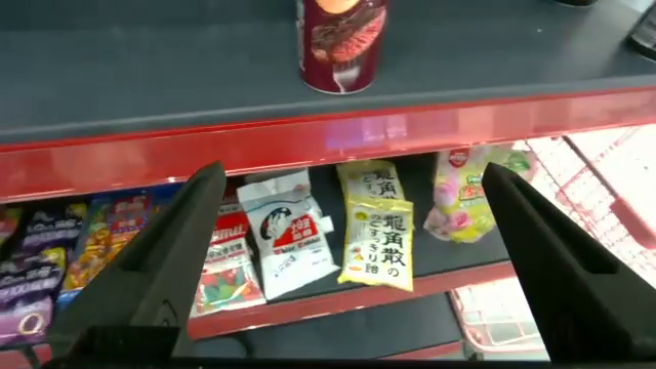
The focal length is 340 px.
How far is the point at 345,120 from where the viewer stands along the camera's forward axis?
26.1cm

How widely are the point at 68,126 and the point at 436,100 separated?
27.2 centimetres

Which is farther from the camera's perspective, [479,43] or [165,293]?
[479,43]

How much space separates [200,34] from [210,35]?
11 mm

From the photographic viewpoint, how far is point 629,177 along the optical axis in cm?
54.8

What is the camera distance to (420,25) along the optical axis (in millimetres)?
358

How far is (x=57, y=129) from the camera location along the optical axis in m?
0.230

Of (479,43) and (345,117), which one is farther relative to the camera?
(479,43)

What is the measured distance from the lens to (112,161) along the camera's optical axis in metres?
0.237

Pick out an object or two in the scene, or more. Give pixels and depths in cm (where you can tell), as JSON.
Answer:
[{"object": "maroon canister", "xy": [343, 42], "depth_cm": 23.8}, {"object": "red wire grid", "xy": [605, 205]}]

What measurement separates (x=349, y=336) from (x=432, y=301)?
264 mm

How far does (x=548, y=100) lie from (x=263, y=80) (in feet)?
0.810

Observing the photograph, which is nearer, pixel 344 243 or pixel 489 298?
pixel 344 243

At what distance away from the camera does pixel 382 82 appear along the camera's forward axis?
282mm

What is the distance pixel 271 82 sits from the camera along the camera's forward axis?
27.8 centimetres

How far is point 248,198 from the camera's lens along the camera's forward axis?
25.08 inches

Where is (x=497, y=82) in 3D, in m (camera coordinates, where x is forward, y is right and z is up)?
(0.291, 0.146, 0.091)

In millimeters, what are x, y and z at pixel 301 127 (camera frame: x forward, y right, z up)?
(256, -20, 46)
